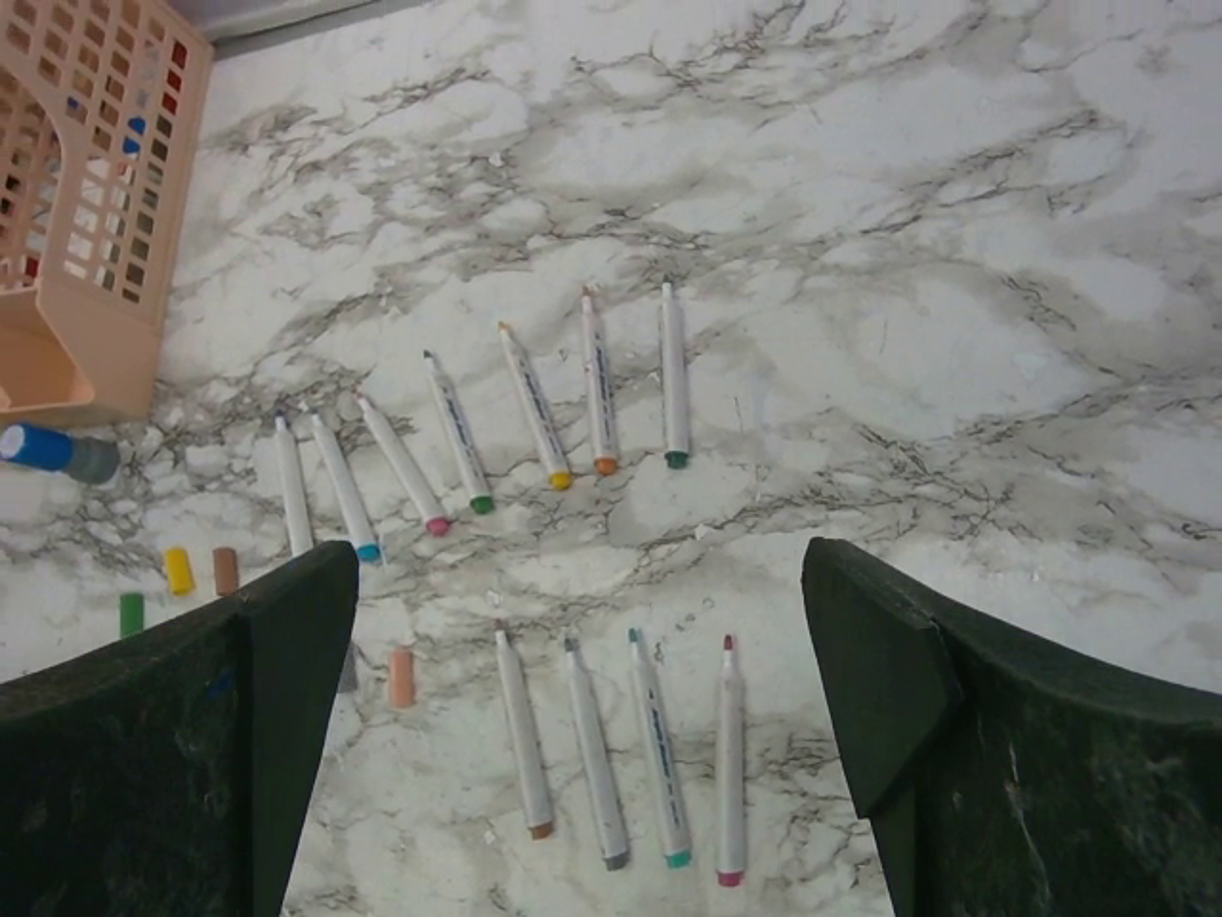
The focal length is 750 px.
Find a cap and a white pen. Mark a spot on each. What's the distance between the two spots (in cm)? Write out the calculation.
Cap: pixel (180, 577), depth: about 48.8 cm
White pen: pixel (613, 835), depth: about 36.2 cm
Offset in the image plane: about 30.3 cm
Depth offset = 48.8 - 36.2 = 12.6 cm
Distance = sqrt(offset in the image plane^2 + depth offset^2) = sqrt(30.3^2 + 12.6^2) = 32.8 cm
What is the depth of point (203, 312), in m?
0.543
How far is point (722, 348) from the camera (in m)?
0.410
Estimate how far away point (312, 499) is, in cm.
47.4
